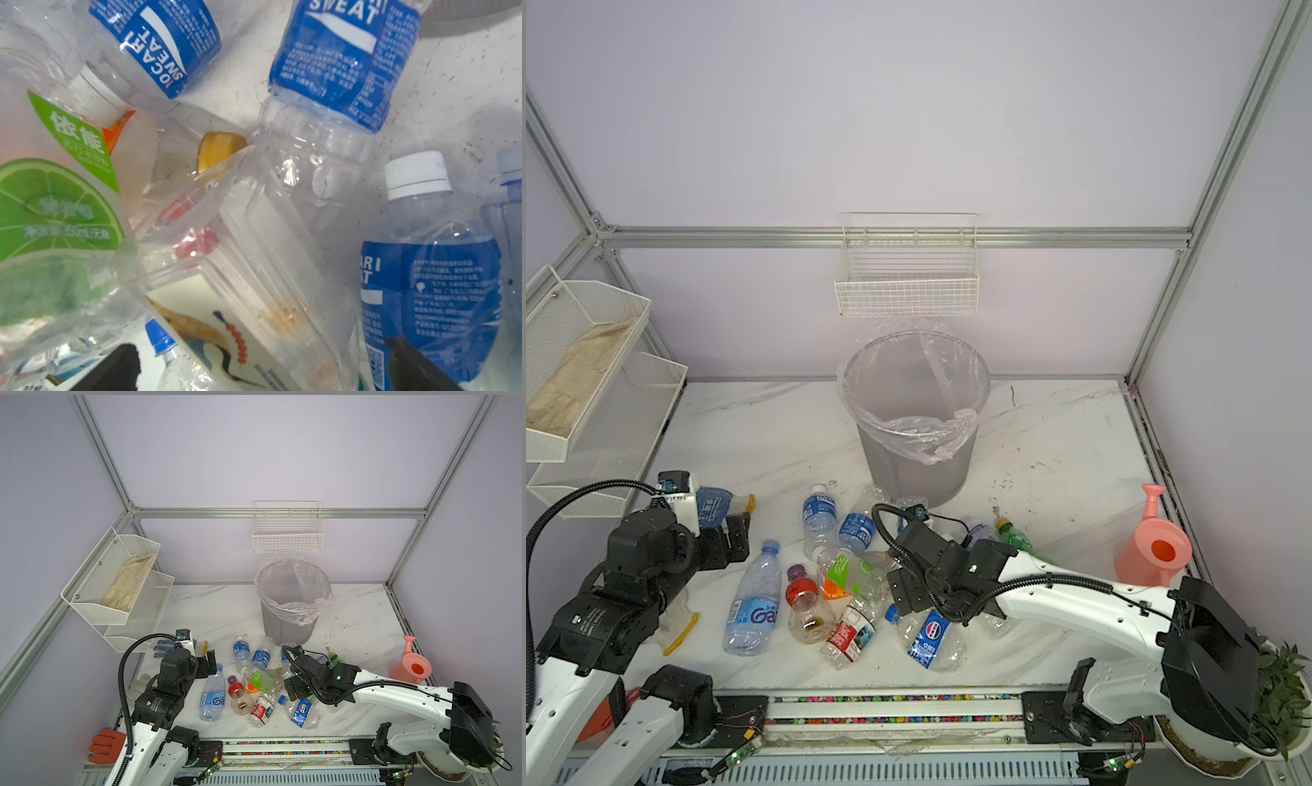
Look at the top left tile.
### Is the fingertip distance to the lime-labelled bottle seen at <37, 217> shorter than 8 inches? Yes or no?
Yes

